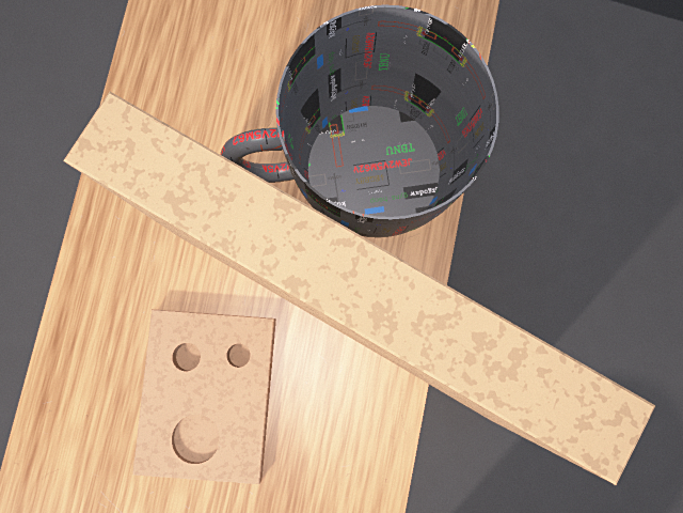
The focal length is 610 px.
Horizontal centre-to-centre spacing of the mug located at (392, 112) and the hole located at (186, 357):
0.144 metres
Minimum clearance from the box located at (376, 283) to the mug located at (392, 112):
0.011 metres
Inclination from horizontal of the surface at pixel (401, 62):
86°
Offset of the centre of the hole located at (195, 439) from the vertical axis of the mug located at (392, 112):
0.173 metres
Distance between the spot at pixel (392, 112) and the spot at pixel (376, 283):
0.186 metres
